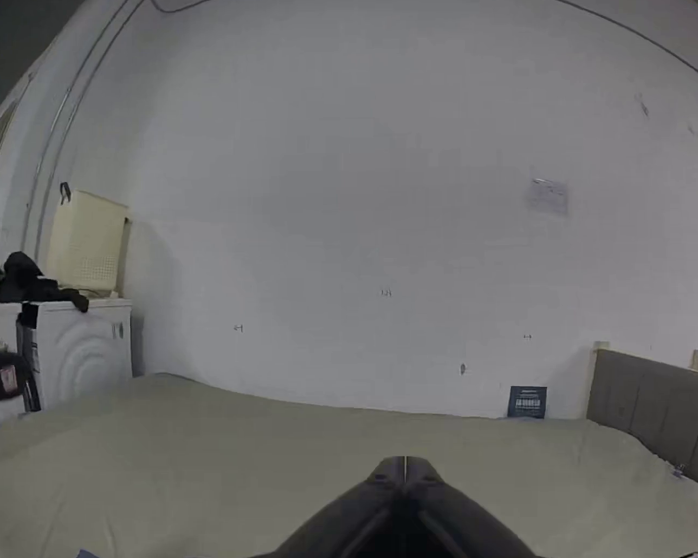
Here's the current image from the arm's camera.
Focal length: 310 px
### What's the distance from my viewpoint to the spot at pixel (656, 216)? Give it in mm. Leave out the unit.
1013

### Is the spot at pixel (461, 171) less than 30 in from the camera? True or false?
false

